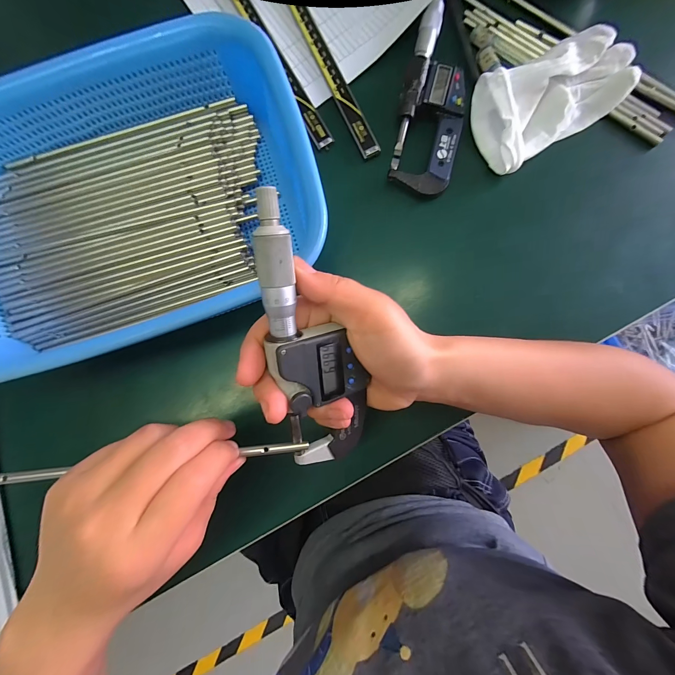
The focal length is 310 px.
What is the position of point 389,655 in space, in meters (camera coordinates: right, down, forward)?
(0.029, 0.180, 0.177)

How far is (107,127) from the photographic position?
269mm

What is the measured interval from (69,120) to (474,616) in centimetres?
44.9

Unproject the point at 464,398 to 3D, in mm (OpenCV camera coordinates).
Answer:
(81, 39, 200)

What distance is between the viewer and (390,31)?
10.92 inches

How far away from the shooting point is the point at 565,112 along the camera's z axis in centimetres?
25.7

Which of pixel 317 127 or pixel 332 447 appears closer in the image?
pixel 332 447

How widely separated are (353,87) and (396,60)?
42 millimetres

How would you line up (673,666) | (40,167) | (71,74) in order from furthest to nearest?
(40,167)
(71,74)
(673,666)

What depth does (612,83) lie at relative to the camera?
10.01 inches

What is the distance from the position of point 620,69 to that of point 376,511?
1.474 feet

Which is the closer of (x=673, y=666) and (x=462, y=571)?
(x=673, y=666)

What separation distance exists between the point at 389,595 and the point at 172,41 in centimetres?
41.3

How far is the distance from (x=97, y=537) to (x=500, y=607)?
0.203 meters

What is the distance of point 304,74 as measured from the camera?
0.938 ft

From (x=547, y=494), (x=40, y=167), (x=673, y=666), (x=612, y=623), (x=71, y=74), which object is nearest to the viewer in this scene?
(x=673, y=666)

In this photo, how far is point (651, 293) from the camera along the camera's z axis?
0.837 ft

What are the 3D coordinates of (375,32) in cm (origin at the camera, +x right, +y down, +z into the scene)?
(3.5, -27.4, 28.0)

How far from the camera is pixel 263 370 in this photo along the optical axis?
0.549 feet

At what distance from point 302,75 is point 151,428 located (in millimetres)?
319

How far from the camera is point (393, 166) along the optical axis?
26.9 cm

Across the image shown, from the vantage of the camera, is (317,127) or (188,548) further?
(317,127)

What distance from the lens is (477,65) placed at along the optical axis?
0.274m
